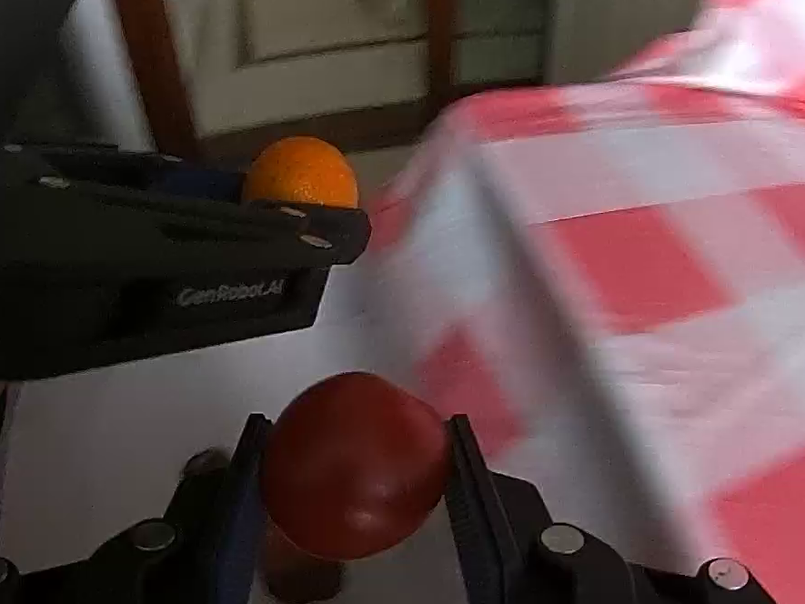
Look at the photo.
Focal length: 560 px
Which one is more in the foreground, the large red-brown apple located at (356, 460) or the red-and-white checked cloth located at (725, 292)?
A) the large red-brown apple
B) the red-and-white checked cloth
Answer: A
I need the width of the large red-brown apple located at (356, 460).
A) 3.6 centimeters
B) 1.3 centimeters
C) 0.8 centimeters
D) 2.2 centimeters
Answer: A
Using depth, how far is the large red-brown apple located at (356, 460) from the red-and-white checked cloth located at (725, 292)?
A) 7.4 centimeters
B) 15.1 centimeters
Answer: B
